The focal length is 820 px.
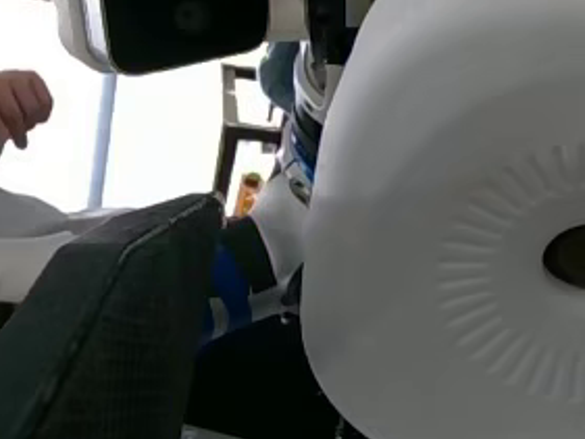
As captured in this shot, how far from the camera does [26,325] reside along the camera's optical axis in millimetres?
73

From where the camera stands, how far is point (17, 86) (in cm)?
99.2

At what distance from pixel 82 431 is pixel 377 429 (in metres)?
0.037

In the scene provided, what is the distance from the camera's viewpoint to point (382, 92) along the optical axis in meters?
0.073

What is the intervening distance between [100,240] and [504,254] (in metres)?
0.039

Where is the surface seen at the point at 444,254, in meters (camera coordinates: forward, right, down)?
(0.081, 0.015, 0.004)

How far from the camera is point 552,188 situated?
7.5 centimetres

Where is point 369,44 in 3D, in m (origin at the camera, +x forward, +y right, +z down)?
(0.078, 0.008, -0.017)

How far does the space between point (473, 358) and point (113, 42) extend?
0.124 metres

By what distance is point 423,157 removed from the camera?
0.242ft

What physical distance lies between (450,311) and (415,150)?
0.020 meters

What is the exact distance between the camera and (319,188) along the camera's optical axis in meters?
0.082

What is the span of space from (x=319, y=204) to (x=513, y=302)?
0.022 m

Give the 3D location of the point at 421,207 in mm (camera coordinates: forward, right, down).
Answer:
(78, 12, -1)

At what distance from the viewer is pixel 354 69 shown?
0.256 ft

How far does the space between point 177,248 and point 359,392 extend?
0.084 ft

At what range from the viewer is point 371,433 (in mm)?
96

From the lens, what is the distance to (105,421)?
7.3 cm
